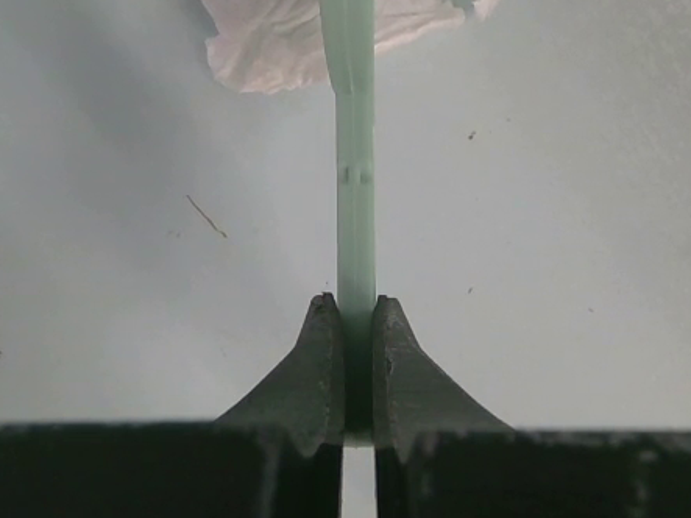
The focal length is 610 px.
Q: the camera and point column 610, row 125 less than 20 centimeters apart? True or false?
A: False.
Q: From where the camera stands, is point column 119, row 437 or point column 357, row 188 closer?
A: Point column 119, row 437 sits closer.
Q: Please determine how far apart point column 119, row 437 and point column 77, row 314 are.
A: Best guess: 29.4 centimeters.
